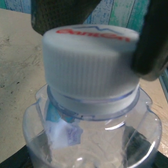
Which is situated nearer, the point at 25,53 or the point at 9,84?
the point at 9,84

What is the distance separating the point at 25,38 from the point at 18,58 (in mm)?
116

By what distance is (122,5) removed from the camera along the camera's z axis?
1.782 feet

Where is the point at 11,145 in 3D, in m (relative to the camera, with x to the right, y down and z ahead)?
(-0.099, 0.084, 0.186)

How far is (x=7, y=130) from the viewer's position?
20.2cm

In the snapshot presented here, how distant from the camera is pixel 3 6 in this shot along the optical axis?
645mm

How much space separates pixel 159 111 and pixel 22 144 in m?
0.247

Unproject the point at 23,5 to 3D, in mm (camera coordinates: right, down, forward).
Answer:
(-277, -359, 622)

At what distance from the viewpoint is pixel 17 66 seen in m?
0.314

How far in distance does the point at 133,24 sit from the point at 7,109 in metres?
0.577

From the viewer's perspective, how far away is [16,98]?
0.247m

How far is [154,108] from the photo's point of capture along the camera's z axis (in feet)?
0.880

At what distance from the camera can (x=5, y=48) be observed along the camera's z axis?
1.180 ft

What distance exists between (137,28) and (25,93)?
548mm

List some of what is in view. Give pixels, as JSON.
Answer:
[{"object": "white cap", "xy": [89, 66]}]

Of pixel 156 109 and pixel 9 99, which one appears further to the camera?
pixel 156 109

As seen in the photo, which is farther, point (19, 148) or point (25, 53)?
point (25, 53)

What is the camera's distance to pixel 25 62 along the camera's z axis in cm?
32.7
